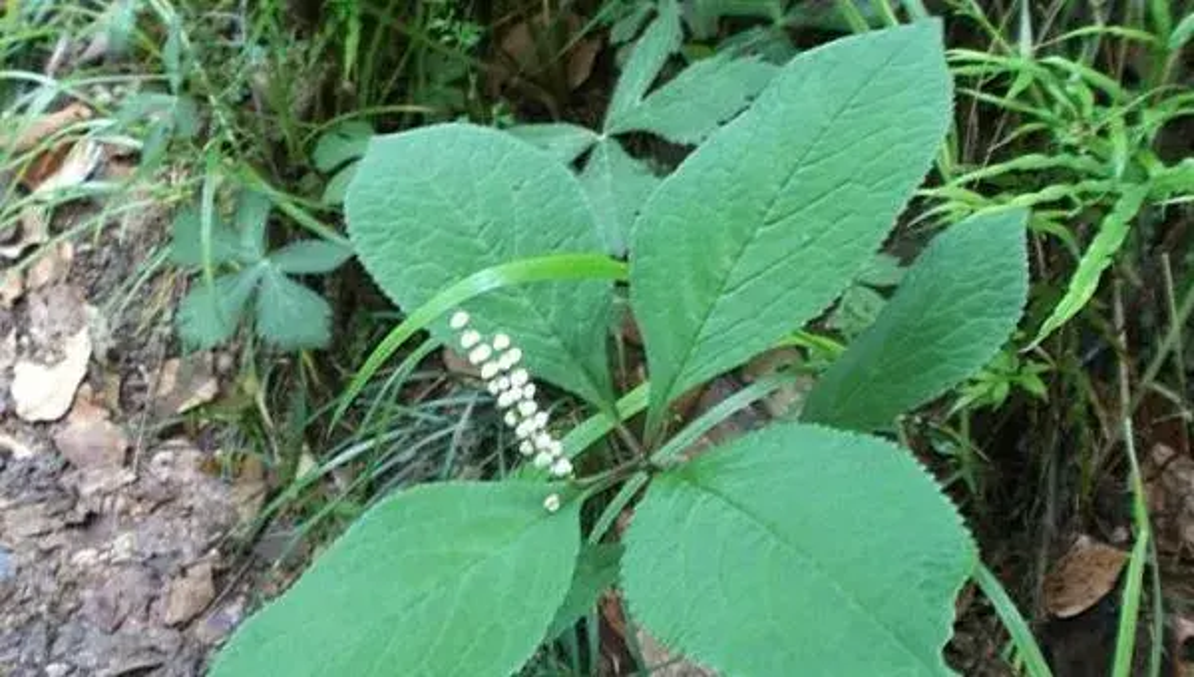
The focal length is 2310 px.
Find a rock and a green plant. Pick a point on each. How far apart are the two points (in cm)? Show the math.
Rock: pixel (50, 381), depth ≈ 108.7 cm
Green plant: pixel (249, 277), depth ≈ 99.3 cm
Offset across the image ≈ 11.7 cm
Depth offset = 108.7 - 99.3 = 9.4 cm
Total distance = √(offset across the image² + depth offset²) = √(11.7² + 9.4²) = 15.0 cm
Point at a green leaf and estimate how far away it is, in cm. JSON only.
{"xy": [783, 202], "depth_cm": 64.0}
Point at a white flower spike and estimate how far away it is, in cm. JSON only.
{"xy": [514, 399], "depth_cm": 65.4}
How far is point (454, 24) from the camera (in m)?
1.009
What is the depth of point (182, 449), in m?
1.054
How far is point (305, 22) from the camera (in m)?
1.056
